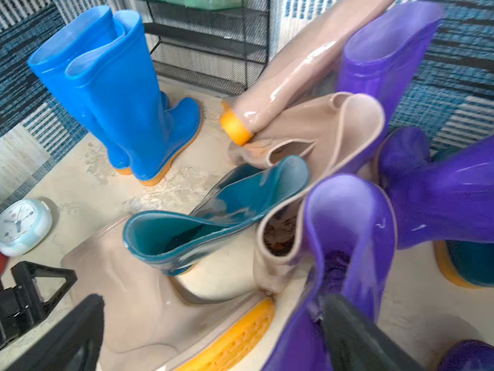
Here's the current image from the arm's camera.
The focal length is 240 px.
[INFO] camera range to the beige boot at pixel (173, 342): 325 millimeters
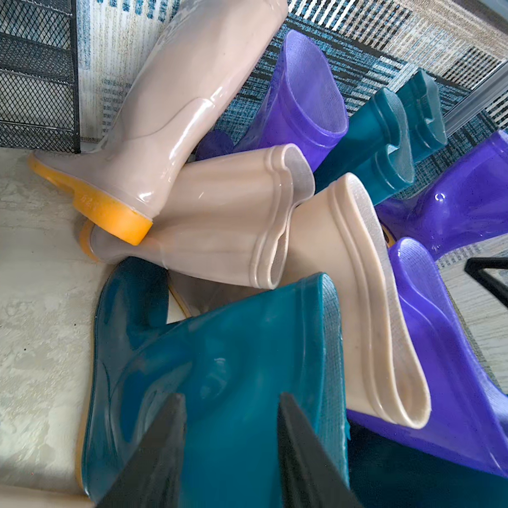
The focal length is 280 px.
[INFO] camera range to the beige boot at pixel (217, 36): 274 millimeters
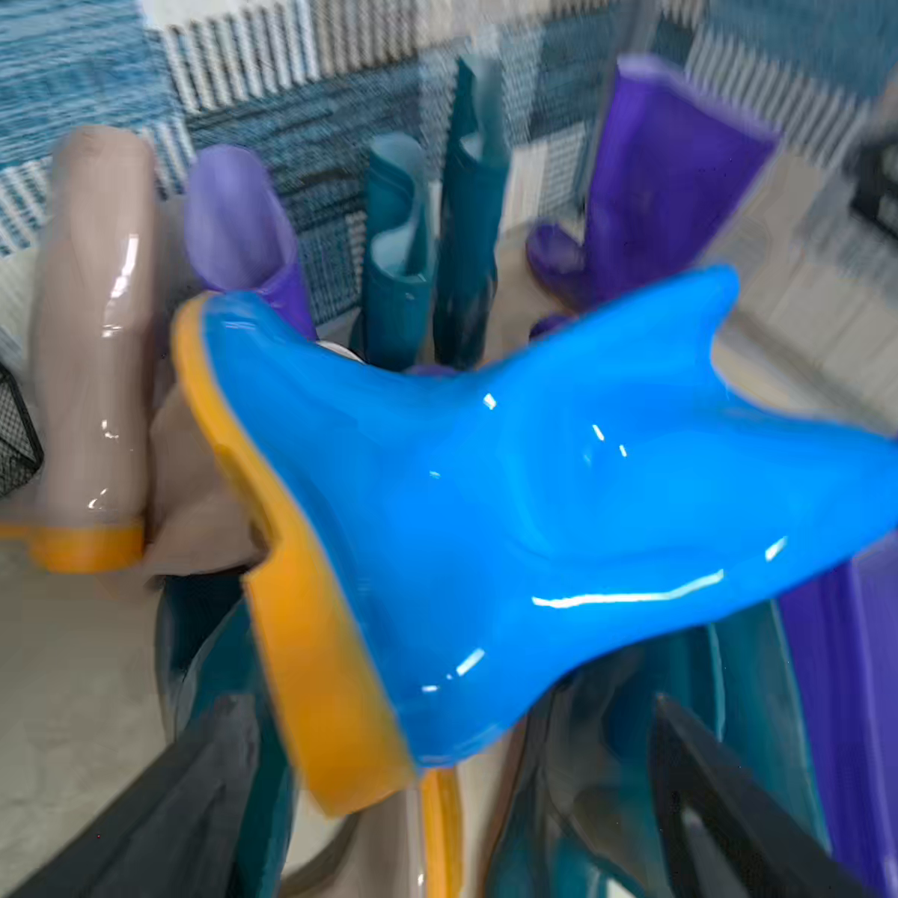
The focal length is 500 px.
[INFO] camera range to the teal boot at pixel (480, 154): 387 millimeters
